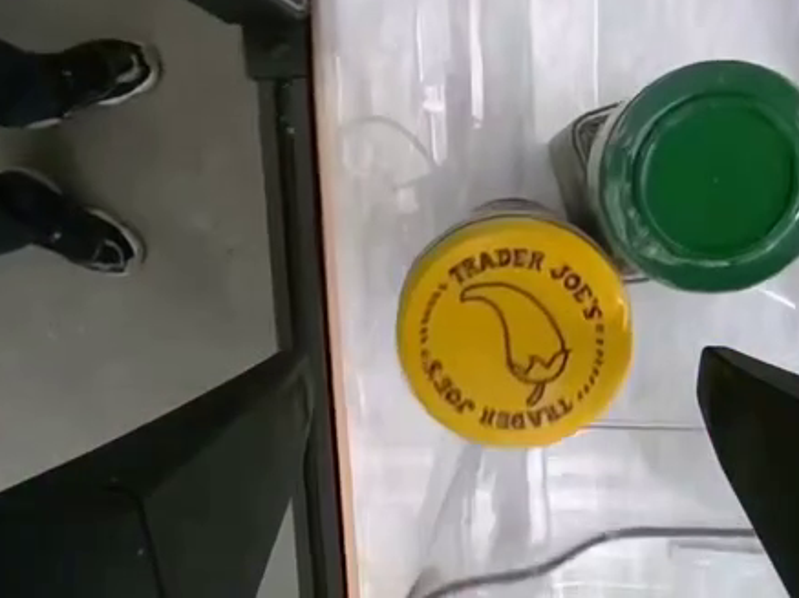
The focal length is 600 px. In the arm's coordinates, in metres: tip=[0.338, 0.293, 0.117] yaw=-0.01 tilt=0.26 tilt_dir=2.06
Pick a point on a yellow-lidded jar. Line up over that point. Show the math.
Yellow-lidded jar: pixel (512, 337)
Going straight down, the gripper lands at: (514, 357)
Offset right in the picture: about 0.000 m
Offset up in the picture: about 0.004 m
Picture right, in the arm's axes = (cos(yaw), sin(yaw)) = (cos(-0.01), sin(-0.01)) = (1.000, -0.010)
Picture up, in the arm's axes = (-sin(yaw), cos(yaw)) = (0.010, 1.000)
Move = offset right * picture right + offset up * picture up = 0.000 * (1.000, -0.010) + 0.004 * (0.010, 1.000) = (0.000, 0.004) m
Target = tip + move = (0.338, 0.293) + (0.000, 0.004) = (0.338, 0.297) m
Length of the move = sqrt(0.000^2 + 0.004^2) = 0.004 m
Lined up before moving (within 0.02 m)? 0.004 < 0.02, so yes
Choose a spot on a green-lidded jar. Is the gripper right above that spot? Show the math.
Green-lidded jar: pixel (719, 170)
Going straight down, the gripper lands at: (514, 357)
Offset right in the picture: about 0.038 m
Offset up in the picture: about 0.036 m
Picture right, in the arm's axes = (cos(yaw), sin(yaw)) = (cos(-0.01), sin(-0.01)) = (1.000, -0.010)
Picture up, in the arm's axes = (-sin(yaw), cos(yaw)) = (0.010, 1.000)
Move = offset right * picture right + offset up * picture up = 0.038 * (1.000, -0.010) + 0.036 * (0.010, 1.000) = (0.038, 0.036) m
Target = tip + move = (0.338, 0.293) + (0.038, 0.036) = (0.376, 0.329) m
Length of the move = sqrt(0.038^2 + 0.036^2) = 0.052 m
Lined up (within 0.02 m)? 0.052 >= 0.02, so no
